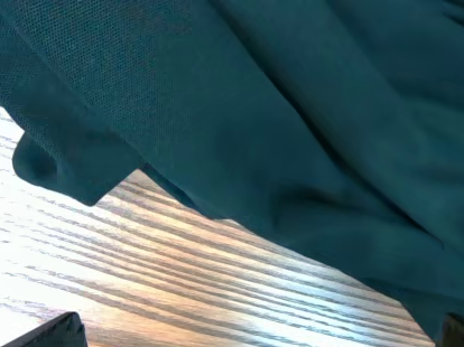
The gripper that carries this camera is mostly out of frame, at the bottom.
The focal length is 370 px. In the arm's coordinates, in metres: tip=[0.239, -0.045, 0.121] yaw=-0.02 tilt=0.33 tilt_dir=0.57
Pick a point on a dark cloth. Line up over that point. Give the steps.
Dark cloth: pixel (353, 147)
Going straight down, the gripper lands at: (203, 204)
Error right in the picture ≈ 0.093 m
Error up in the picture ≈ 0.031 m
Picture right, in the arm's axes = (cos(yaw), sin(yaw)) = (cos(-0.02), sin(-0.02)) = (1.000, -0.020)
Picture up, in the arm's axes = (-sin(yaw), cos(yaw)) = (0.020, 1.000)
Move = error right × picture right + error up × picture up = 0.093 × (1.000, -0.020) + 0.031 × (0.020, 1.000) = (0.094, 0.029) m
Target = tip + move = (0.239, -0.045) + (0.094, 0.029) = (0.333, -0.016) m
Distance to move = √(0.094² + 0.029²) = 0.098 m
Already lined up (within 0.02 m)? 0.098 ≥ 0.02, so no
